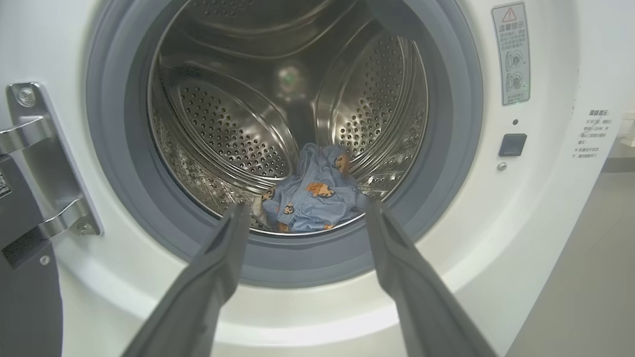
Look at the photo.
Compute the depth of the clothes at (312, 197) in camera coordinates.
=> About 44.1 centimetres
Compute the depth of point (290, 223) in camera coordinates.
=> About 42.1 centimetres
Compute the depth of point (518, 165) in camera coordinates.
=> About 27.8 centimetres
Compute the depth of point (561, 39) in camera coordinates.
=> About 21.3 centimetres
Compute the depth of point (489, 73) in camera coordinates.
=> About 23.2 centimetres
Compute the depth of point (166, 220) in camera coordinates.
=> About 27.2 centimetres
